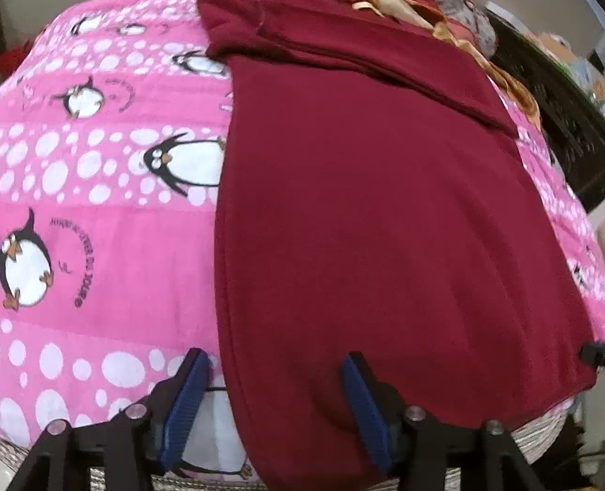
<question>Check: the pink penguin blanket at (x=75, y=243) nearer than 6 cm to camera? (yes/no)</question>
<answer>no</answer>
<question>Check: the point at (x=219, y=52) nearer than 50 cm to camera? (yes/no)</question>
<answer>yes</answer>
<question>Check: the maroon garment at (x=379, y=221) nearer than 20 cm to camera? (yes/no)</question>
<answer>yes</answer>
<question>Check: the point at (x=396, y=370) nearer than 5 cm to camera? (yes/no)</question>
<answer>no</answer>
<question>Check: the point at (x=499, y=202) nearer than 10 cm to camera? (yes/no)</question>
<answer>no</answer>
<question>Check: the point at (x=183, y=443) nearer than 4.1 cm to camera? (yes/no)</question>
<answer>no</answer>
